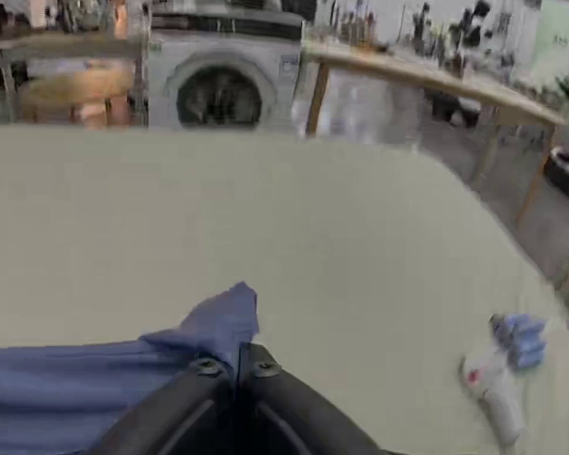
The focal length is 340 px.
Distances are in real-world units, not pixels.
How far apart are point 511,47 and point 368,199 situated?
6547 millimetres

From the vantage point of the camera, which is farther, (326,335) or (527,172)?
(527,172)

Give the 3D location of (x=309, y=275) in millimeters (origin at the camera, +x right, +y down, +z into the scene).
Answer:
(36, 68, 474)

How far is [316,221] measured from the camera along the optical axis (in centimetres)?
58.1

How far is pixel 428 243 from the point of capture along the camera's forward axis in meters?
0.587

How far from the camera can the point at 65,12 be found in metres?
1.089

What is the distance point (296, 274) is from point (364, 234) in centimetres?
17.0

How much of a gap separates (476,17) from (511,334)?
4.082 metres

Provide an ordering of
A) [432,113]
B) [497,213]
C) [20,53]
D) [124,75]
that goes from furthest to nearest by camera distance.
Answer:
[432,113] → [497,213] → [124,75] → [20,53]

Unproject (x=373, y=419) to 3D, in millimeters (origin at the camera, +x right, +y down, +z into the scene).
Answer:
(100, 205, 319)

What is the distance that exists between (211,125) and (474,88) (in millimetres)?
1230

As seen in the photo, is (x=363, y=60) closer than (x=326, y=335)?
No

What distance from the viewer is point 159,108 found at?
1215 millimetres

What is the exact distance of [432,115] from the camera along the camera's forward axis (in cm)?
370.1

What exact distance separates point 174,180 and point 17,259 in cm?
32.0

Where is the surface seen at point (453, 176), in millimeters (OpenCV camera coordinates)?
(472, -133, 859)

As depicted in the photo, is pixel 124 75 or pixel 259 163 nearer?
pixel 259 163

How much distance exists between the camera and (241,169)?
2.237 ft

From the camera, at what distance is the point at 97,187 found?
0.541 meters

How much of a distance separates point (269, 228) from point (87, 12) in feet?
4.354

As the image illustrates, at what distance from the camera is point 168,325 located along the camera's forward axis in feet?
1.195

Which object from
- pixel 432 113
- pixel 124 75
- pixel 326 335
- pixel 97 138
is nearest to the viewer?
pixel 326 335

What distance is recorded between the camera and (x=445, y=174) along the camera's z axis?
0.850m
